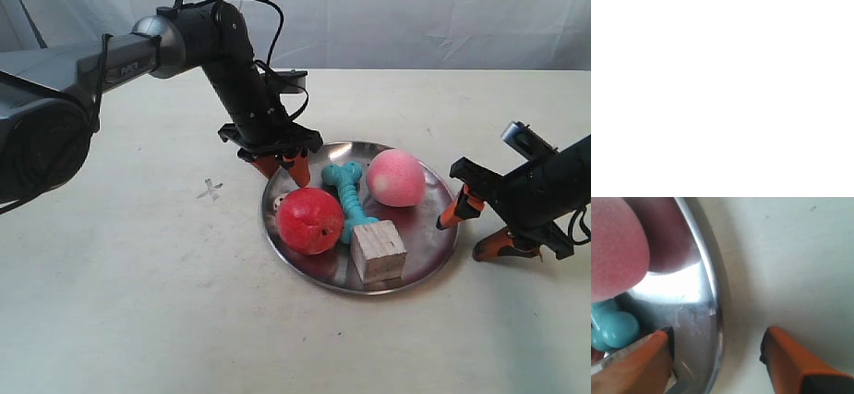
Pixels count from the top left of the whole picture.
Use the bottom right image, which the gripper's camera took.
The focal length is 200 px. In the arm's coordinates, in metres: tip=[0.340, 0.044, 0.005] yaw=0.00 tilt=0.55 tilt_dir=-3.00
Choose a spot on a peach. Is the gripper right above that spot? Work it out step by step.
Peach: at (615, 250)
Spot straight below the gripper: (737, 323)
Error right in the picture ≈ -0.060 m
Error up in the picture ≈ 0.049 m
Picture right, in the arm's axes = (cos(yaw), sin(yaw)) = (cos(0.00), sin(0.00)) = (1.000, 0.000)
Picture up, in the arm's axes = (-sin(yaw), cos(yaw)) = (0.000, 1.000)
Move = error right * picture right + error up * picture up = -0.060 * (1.000, 0.000) + 0.049 * (0.000, 1.000) = (-0.060, 0.049) m
Target = tip + move = (0.340, 0.044) + (-0.060, 0.049) = (0.280, 0.093) m
Length of the move = sqrt((-0.060)^2 + 0.049^2) = 0.077 m
Lined up (within 0.02 m)? 0.077 >= 0.02, so no
